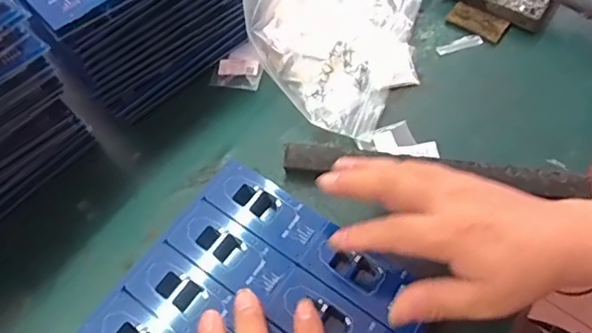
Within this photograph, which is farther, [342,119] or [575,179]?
[342,119]

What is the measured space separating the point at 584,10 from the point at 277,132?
0.315 m

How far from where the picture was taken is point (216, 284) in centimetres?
38.5

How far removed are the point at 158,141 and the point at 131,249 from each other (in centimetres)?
9.8

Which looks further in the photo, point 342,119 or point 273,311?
point 342,119

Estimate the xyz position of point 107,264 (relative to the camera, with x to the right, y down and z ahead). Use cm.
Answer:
(-14.1, 7.2, 42.2)

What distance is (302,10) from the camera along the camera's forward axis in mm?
496

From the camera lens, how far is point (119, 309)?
0.384 meters

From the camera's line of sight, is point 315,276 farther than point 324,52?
No

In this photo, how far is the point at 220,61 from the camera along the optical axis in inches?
19.66

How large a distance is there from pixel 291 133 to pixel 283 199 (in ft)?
0.244

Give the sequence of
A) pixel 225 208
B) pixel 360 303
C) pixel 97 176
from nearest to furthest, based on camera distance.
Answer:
pixel 360 303 → pixel 225 208 → pixel 97 176

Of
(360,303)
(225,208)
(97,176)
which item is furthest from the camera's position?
(97,176)

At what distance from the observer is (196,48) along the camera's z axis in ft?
1.586

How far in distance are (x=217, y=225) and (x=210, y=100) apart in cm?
13.5

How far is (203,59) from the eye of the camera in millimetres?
494

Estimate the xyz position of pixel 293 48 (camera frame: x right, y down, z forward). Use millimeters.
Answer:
(-1, -110, 484)

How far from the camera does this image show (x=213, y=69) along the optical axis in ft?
1.632

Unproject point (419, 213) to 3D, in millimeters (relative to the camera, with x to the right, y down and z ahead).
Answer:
(78, 29, 333)

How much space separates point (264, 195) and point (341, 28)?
182mm

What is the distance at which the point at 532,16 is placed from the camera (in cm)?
50.3

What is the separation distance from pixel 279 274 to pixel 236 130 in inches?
5.76

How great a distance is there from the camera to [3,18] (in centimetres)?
33.0
